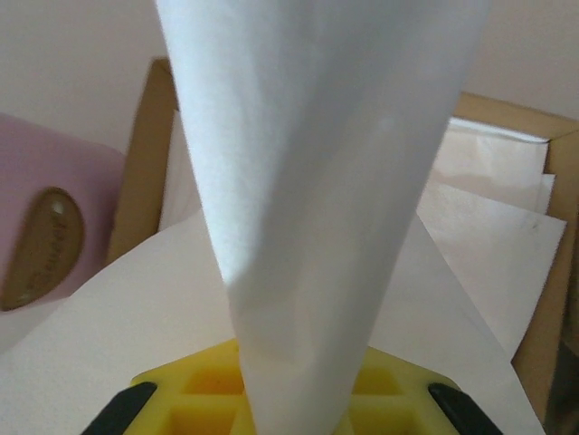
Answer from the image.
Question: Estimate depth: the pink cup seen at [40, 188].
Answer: 15.1 cm

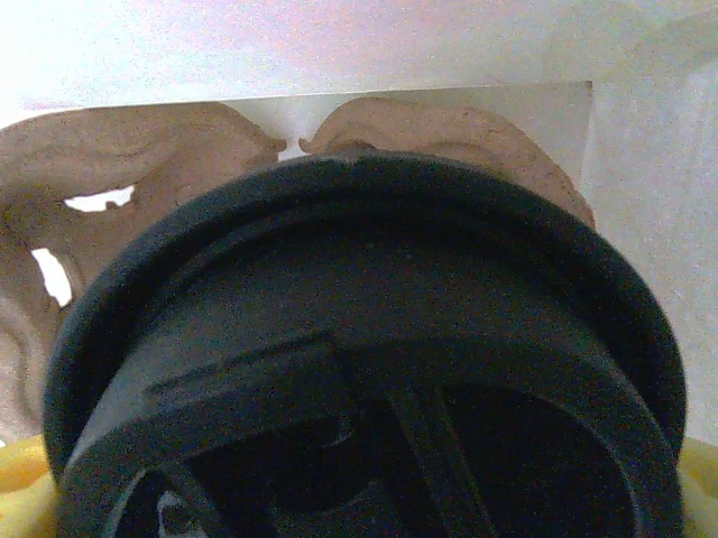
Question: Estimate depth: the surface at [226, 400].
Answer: 4.5 cm

